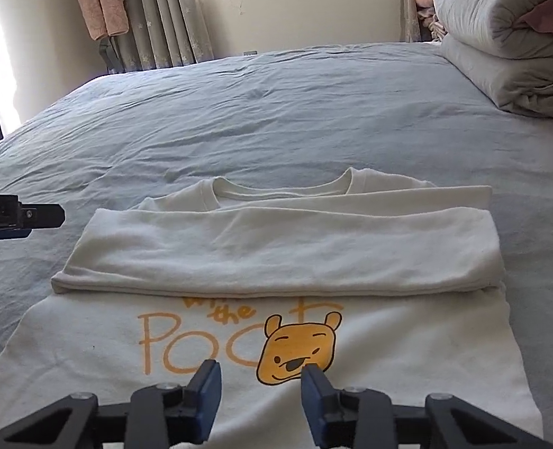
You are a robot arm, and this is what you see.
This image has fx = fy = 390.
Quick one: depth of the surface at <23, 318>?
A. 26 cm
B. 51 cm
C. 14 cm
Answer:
A.
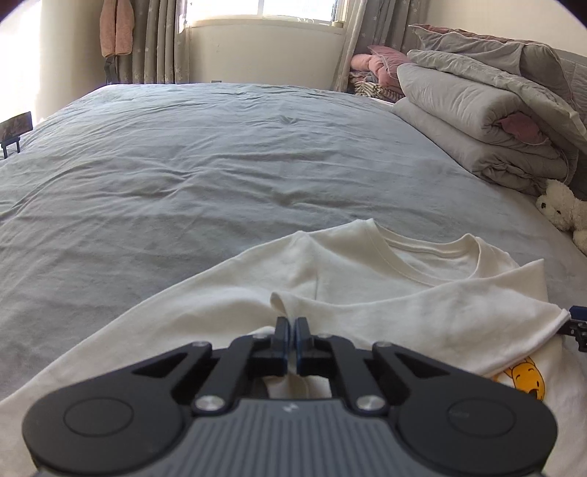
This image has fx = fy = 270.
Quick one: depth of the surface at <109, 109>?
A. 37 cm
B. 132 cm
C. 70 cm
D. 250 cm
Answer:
C.
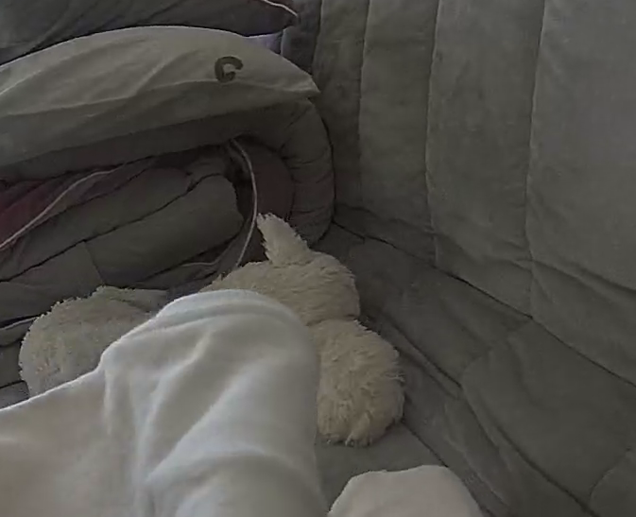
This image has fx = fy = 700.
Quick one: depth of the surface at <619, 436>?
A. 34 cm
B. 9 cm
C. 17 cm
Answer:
A.
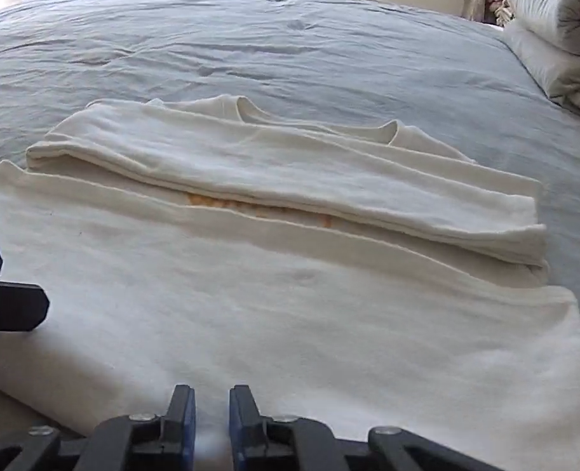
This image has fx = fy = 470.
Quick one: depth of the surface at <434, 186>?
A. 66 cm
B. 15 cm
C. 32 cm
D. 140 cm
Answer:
C.
